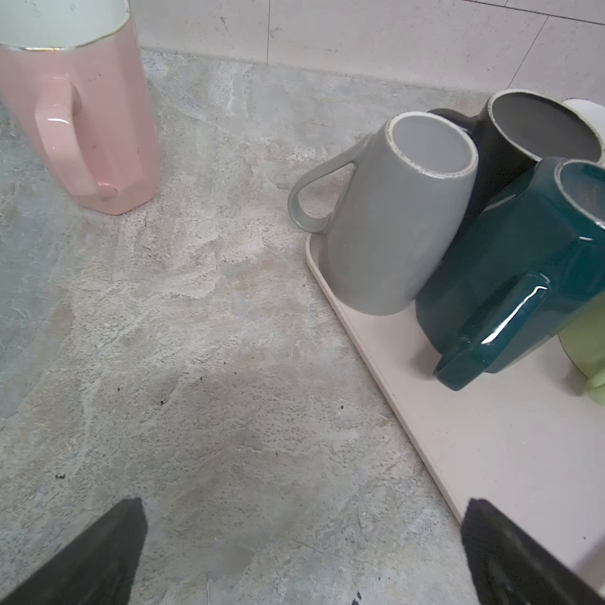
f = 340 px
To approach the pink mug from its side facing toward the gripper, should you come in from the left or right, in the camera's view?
right
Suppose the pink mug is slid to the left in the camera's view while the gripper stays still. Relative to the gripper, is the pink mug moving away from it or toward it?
away from it
